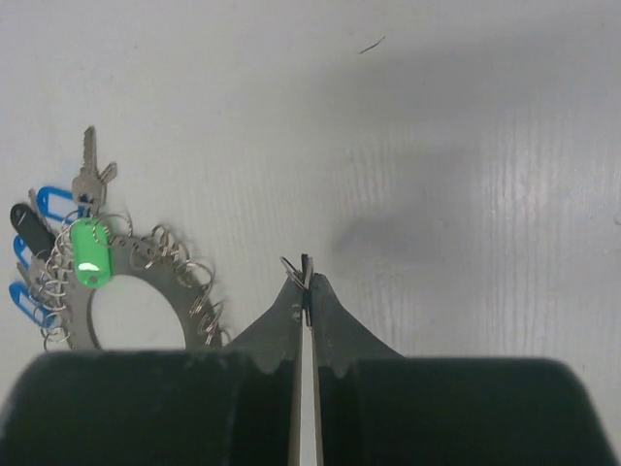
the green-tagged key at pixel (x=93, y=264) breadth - 23 mm
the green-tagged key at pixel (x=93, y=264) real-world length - 47 mm
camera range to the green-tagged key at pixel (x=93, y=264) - 251 mm
